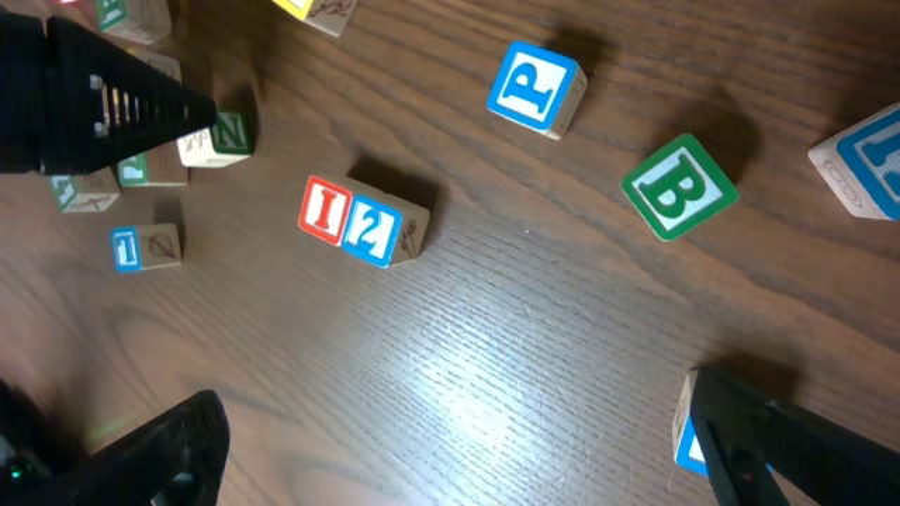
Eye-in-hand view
Which would survive longer if the image were gradually cropped from the right: the block @ 539,89 or the dog cube @ 145,243?
[a] the block
[b] the dog cube
Answer:
[b]
Printed on a clear overhead transparency and flipped over, which side of the block @ 539,89 would the dog cube @ 145,243 show up on, right or left?
[a] left
[b] right
Answer:
[b]
